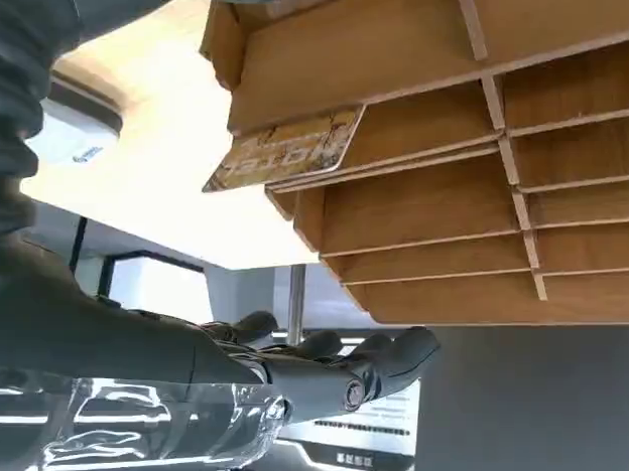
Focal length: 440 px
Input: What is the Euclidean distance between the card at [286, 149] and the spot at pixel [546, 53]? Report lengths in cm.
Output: ~8.5 cm
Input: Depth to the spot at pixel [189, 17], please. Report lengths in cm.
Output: ~23.2 cm
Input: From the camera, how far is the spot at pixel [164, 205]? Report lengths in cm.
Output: ~48.8 cm
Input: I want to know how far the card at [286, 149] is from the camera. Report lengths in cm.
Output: ~15.2 cm
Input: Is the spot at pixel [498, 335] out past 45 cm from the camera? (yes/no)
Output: No
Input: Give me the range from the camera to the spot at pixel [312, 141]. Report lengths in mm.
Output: ~147 mm
